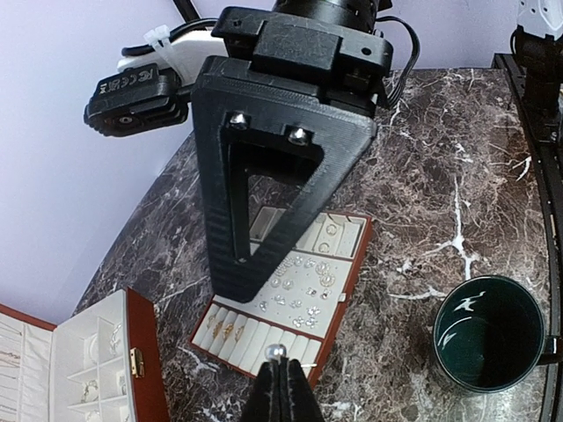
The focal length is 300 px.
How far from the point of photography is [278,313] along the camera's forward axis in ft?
1.009

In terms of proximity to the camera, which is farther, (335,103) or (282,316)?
(282,316)

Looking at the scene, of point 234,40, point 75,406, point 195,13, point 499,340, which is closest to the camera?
point 234,40

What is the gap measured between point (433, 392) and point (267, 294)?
0.203m

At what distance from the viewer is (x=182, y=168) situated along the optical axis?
0.623 metres

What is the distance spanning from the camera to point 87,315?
37.4 cm

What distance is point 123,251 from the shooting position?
526 millimetres

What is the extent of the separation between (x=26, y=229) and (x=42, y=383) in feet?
0.915

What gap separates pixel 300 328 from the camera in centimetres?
28.7

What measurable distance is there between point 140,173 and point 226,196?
0.621m

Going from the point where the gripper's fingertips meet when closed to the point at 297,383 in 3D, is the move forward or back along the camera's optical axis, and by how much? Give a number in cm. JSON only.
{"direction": "back", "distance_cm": 1.8}

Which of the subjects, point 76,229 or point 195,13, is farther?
point 195,13

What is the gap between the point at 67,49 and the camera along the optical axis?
447 mm

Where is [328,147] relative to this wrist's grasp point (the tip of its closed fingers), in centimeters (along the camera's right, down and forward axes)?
(1.5, -7.5, 0.2)

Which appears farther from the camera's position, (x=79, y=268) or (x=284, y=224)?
(x=79, y=268)

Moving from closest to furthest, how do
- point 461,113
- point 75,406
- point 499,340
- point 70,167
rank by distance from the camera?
point 499,340 < point 75,406 < point 461,113 < point 70,167

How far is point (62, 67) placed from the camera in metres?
0.447

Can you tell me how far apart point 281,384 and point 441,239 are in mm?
298

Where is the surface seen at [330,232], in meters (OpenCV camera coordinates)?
(0.067, 0.024, 0.357)

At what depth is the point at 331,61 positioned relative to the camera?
87 millimetres

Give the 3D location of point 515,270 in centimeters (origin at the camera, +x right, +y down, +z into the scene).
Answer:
(25.5, 6.1, 24.4)

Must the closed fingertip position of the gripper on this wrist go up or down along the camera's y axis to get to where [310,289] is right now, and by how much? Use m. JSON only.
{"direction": "down", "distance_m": 0.028}

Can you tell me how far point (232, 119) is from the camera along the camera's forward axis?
0.098 meters

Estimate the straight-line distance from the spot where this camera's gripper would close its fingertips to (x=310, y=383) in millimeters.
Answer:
199

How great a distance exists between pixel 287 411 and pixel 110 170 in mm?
637

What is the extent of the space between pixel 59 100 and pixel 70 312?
0.425 meters

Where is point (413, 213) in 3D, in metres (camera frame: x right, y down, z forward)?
(0.171, 0.001, 0.343)
